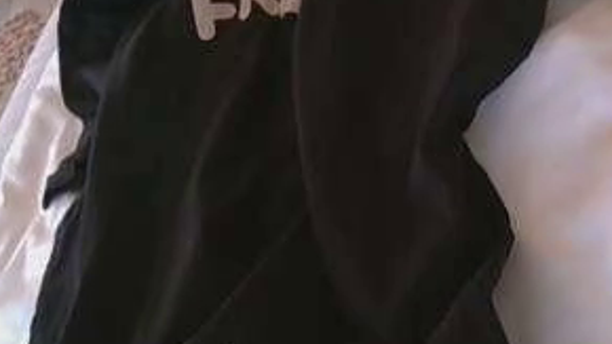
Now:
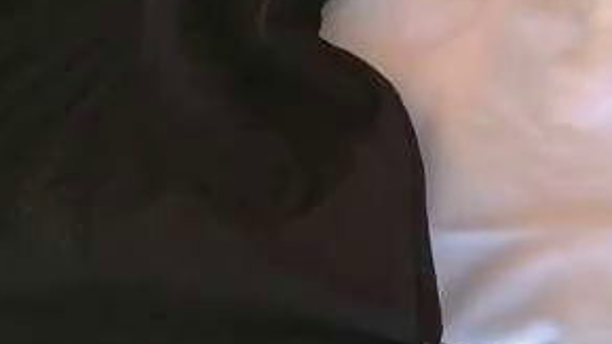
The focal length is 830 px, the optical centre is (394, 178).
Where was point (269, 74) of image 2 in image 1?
[446, 195]
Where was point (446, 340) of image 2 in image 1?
out of view
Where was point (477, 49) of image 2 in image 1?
out of view
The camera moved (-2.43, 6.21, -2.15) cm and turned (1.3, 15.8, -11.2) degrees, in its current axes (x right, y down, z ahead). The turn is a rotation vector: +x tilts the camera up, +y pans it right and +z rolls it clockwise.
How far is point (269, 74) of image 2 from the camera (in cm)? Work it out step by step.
Match in image 1: (446, 195)
Lens distortion: small
Corrected for the turn = (446, 195) rotated by (-1.3, -15.8, 11.2) degrees = (209, 202)
Parallax in y = 202 - 74 = 128 px
Pixels from centre = 202 - 178 = 24 px
Depth = (focal length * move down - pixels from centre * move ahead) / parallax = (830 * 6.21 - 24 * (-2.15)) / 128 = (5154.3 - (-51.6)) / 128 = 5205.9 / 128 = 40.7 cm
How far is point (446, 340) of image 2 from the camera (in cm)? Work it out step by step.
Match in image 1: out of view, so can't triangulate
Depth by eye ~ 31.2 cm
